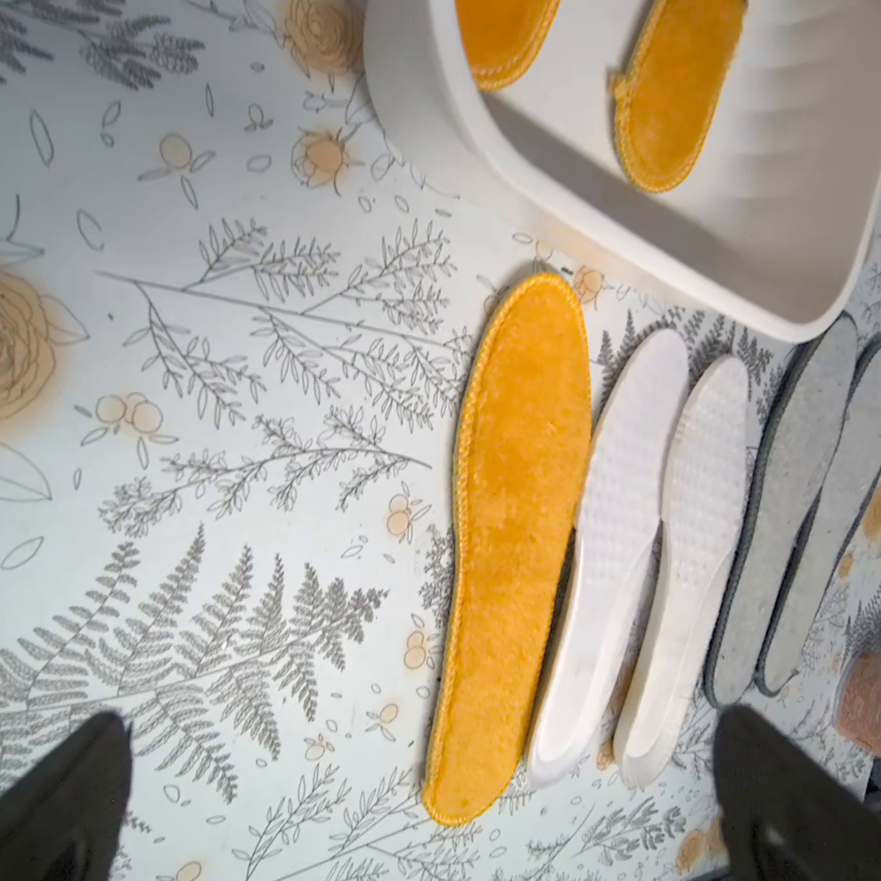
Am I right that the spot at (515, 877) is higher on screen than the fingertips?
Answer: No.
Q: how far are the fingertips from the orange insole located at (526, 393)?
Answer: 18.3 cm.
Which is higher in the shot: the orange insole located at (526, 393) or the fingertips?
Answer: The orange insole located at (526, 393).
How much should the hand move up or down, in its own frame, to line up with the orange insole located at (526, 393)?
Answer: Down: 3.0 cm.
